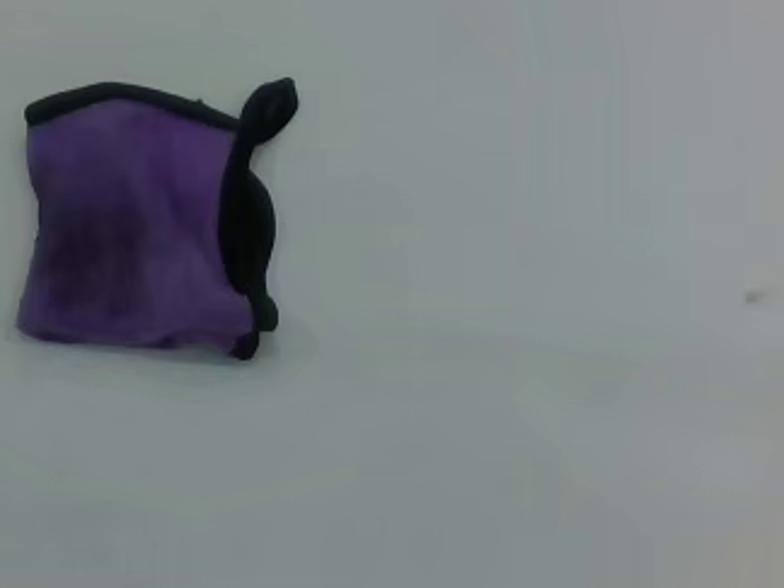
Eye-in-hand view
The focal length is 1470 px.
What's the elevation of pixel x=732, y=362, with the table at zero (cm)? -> 0.0 cm.
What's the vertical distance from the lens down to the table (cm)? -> 47.6 cm.
